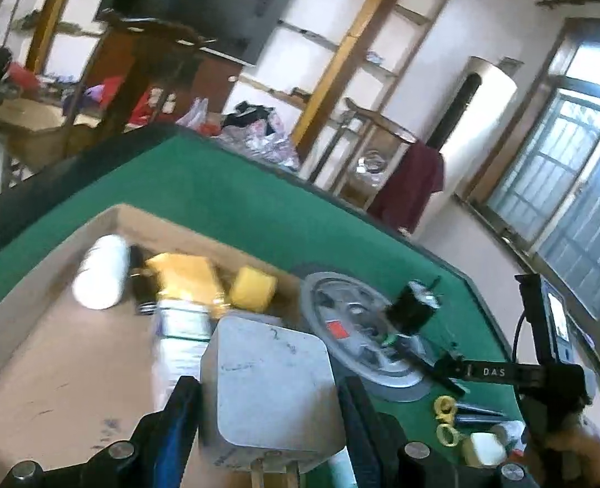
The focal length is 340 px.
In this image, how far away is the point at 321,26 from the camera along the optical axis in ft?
6.091

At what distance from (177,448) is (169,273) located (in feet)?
0.665

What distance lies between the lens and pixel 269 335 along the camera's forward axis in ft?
0.374

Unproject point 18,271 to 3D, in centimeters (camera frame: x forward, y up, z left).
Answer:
(21.0, -1.2, 22.8)

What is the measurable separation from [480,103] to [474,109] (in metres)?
0.058

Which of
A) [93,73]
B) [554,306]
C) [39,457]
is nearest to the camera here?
[39,457]

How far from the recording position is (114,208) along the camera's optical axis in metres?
0.280

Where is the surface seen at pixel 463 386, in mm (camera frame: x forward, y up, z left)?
(409, -187, -234)

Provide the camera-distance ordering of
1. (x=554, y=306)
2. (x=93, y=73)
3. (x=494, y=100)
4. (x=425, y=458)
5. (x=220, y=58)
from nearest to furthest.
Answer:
(x=425, y=458) → (x=554, y=306) → (x=93, y=73) → (x=494, y=100) → (x=220, y=58)

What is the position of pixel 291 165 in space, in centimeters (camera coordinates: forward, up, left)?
(202.7, 47.5, 4.6)

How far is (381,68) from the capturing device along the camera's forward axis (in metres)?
1.930

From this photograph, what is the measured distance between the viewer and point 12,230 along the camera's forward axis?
23.7cm

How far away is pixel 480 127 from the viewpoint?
5.792ft

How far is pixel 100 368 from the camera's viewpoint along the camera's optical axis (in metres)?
0.186

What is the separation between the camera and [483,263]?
1.641 metres

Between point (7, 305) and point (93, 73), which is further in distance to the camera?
point (93, 73)

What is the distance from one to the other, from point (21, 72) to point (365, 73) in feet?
7.326

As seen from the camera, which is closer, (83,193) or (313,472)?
(313,472)

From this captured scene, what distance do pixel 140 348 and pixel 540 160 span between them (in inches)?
91.10

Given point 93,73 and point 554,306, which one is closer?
point 554,306

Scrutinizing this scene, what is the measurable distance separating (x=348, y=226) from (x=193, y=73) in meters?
1.832

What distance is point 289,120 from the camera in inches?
83.76

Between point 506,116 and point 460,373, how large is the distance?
6.965 ft
